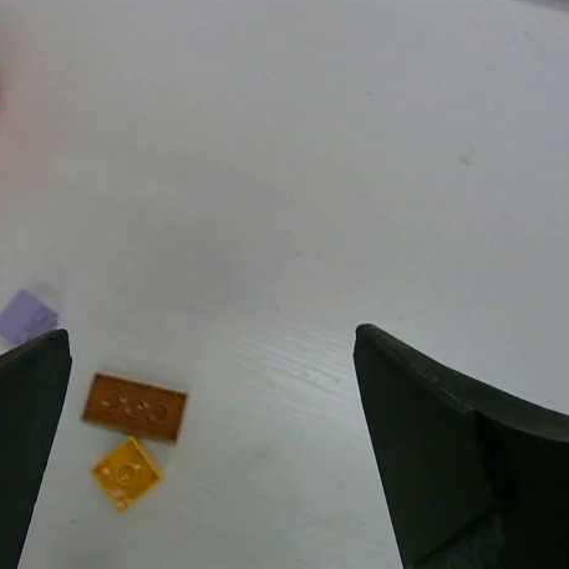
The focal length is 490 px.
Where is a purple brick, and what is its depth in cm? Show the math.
Location: (25, 319)
Edges: (10, 342), (41, 303)
Apparent span = √((41 - 10)² + (342 - 303)²) = 50 px
True span ≈ 3.1 cm
Distance from the camera = focal length × true span / apparent span = 490 × 3.1 / 50 = 30.4 cm
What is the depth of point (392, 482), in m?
0.115
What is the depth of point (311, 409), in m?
0.325
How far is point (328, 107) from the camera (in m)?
0.403
